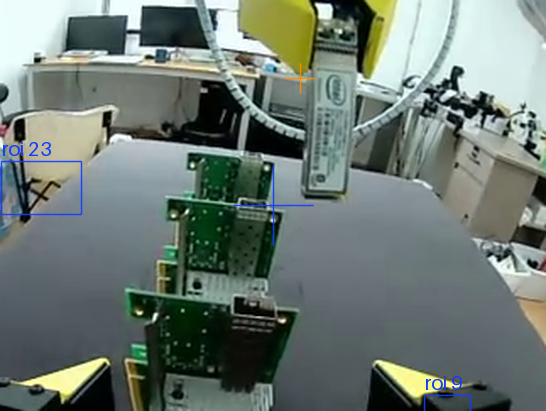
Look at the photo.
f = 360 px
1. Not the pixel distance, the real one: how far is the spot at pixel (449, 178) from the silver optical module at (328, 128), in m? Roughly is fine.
2.41
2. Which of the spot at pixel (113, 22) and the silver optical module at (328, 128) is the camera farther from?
spot at pixel (113, 22)
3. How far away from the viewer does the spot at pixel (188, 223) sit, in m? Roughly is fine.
0.19
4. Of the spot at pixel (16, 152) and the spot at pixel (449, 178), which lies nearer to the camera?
spot at pixel (16, 152)
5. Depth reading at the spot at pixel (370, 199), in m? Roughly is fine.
0.63
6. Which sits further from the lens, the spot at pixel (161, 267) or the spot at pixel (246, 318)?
spot at pixel (161, 267)
